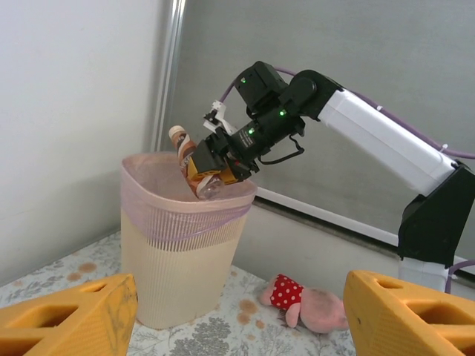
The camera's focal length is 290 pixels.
whats closer to the camera the red dotted dress near (287, 291) or the brown-and-orange labelled plastic bottle near (205, 188)
=> That would be the brown-and-orange labelled plastic bottle.
would the red dotted dress near (287, 291) be more than 1 in across
True or false?
=> true
If I'm looking through this camera, how far away is the beige bin near (180, 239) (inches)? Roughly is fine.
=> Estimated at 20 in.
